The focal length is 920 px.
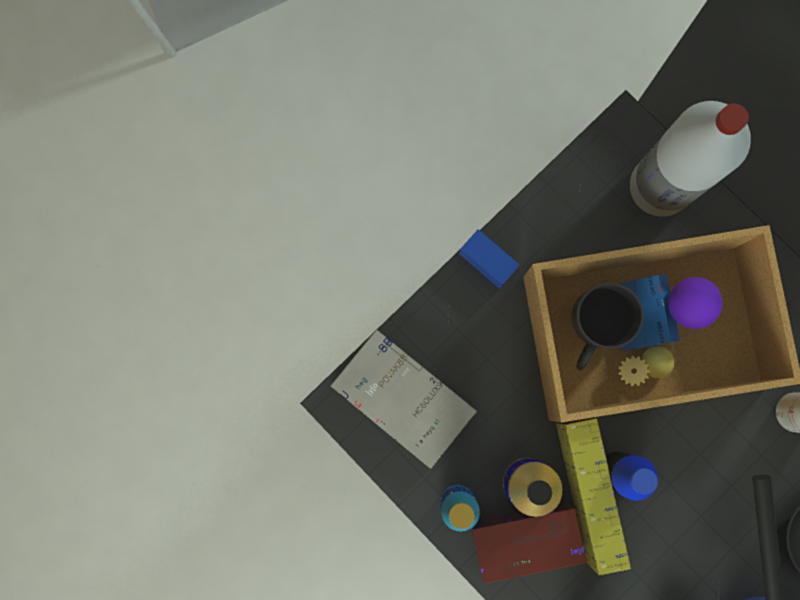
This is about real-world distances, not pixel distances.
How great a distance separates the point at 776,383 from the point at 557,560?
1.147 feet

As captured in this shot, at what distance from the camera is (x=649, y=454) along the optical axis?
1.249 m

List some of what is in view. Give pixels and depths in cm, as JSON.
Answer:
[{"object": "ball", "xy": [695, 303], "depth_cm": 116.2}, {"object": "mug", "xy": [606, 319], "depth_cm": 122.8}]

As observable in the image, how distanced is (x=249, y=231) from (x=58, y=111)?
501 millimetres

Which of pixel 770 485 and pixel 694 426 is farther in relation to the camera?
pixel 694 426

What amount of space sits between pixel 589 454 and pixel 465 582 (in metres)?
0.811

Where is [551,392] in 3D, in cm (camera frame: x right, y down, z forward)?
(19.5, 11.9, 118.5)

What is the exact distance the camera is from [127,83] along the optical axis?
201.2 cm

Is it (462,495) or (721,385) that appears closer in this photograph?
(462,495)

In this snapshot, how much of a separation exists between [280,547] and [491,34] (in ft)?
3.853

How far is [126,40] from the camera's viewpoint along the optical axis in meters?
2.023

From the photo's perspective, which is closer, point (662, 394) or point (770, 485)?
point (770, 485)

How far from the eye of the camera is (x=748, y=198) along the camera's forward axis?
168.4 cm

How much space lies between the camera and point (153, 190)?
198.4 centimetres

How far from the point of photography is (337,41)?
2.007 m

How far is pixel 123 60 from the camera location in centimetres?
201.8

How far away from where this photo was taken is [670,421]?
49.31 inches

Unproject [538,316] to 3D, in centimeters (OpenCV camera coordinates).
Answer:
(17.9, 2.1, 119.0)
